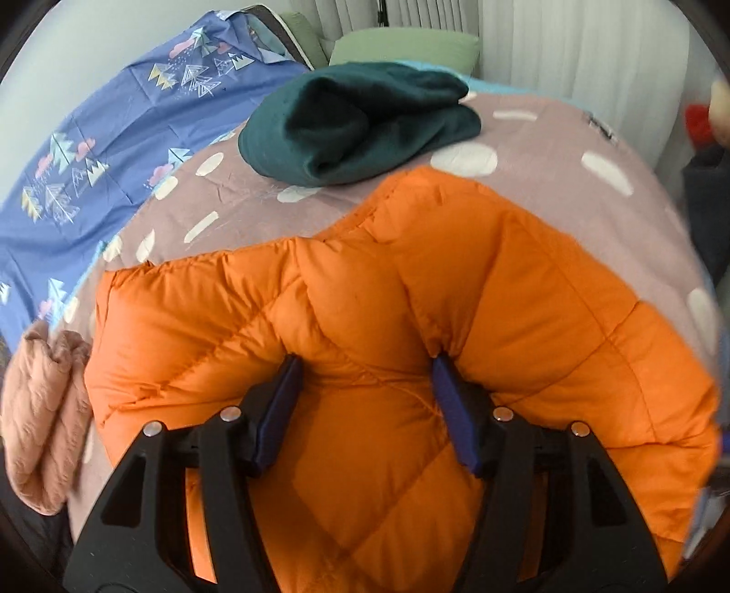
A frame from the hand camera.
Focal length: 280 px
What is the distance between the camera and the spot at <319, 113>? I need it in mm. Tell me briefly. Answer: The spot at <319, 113> has a depth from the camera of 216 mm.
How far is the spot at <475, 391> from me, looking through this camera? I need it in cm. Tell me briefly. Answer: From where the picture was taken, the spot at <475, 391> is about 8.5 cm away.
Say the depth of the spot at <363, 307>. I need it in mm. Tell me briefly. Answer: The spot at <363, 307> sits 102 mm from the camera.
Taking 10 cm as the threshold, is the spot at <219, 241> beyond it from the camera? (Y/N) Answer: Y
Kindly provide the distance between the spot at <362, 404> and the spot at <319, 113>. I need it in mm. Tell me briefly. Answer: As the crow flies, the spot at <362, 404> to the spot at <319, 113> is 236 mm.
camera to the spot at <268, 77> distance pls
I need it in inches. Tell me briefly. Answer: The spot at <268, 77> appears at a camera distance of 27.9 in.
